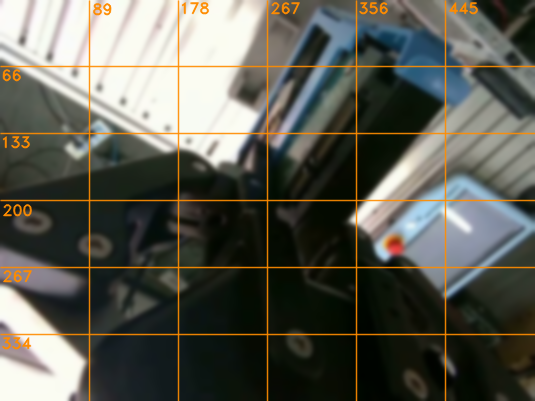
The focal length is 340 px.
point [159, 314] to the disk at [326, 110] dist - 94 millimetres
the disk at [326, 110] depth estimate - 127 millimetres
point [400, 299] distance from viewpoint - 93 millimetres
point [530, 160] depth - 587 millimetres
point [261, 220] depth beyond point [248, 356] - 30 millimetres
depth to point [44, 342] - 62 millimetres
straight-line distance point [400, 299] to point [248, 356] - 49 millimetres
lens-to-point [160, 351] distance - 58 millimetres
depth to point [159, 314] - 64 millimetres
